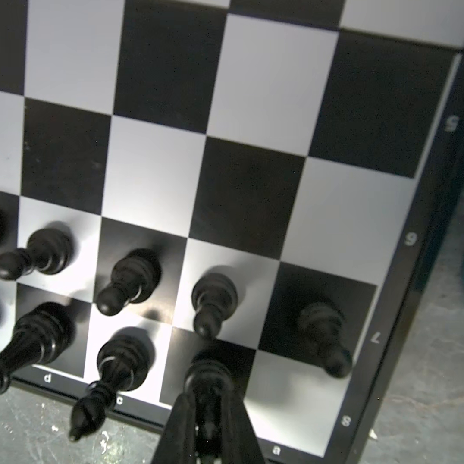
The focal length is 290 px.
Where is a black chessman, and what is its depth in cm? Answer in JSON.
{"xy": [44, 330], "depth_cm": 10.5}
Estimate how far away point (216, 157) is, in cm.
9.2
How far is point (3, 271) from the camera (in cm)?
8.4
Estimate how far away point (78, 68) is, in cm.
9.3
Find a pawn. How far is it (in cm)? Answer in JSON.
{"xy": [320, 322], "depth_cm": 8.9}
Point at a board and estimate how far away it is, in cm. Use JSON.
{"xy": [242, 128], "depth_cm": 8.9}
